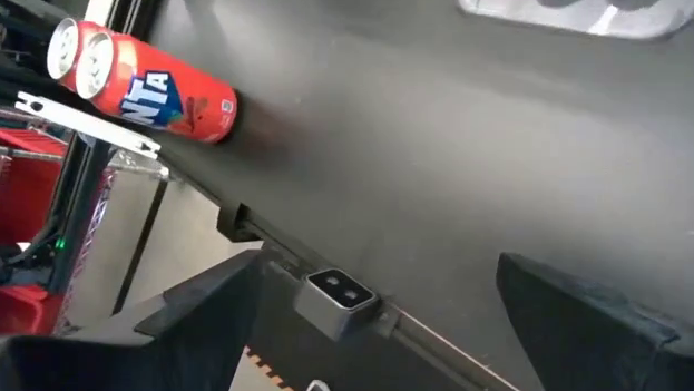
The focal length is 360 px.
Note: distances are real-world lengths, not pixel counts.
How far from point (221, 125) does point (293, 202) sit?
4.31 inches

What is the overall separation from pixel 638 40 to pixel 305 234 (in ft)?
0.868

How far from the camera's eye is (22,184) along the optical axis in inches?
48.78

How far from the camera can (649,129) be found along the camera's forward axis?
204 mm

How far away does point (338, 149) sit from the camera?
308 mm

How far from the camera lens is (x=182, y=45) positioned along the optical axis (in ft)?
1.434

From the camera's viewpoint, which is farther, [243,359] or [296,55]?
[243,359]

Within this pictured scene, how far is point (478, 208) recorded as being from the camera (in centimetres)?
24.7

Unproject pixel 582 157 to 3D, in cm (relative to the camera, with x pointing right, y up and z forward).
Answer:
(14.4, 2.3, 22.0)

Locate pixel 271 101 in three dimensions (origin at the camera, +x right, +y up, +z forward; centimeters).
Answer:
(-7.4, 9.1, 35.3)

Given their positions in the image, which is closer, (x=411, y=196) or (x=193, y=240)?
(x=411, y=196)

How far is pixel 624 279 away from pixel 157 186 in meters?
2.007

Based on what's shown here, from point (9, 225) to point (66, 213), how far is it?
1.093 m

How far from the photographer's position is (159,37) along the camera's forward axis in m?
0.464

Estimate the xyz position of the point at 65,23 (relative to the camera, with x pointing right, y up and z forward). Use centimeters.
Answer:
(-24.6, 15.0, 31.4)

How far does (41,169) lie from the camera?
49.89 inches

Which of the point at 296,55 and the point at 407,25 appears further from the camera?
the point at 296,55

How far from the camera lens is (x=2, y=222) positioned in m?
1.245

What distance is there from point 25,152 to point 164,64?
4.279ft

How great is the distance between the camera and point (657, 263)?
197 mm

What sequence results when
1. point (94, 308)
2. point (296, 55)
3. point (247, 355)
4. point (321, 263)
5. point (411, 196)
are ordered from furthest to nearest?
point (94, 308) > point (247, 355) > point (296, 55) > point (321, 263) > point (411, 196)

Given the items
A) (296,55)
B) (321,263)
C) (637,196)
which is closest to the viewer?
(637,196)

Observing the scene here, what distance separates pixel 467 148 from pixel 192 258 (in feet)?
5.454
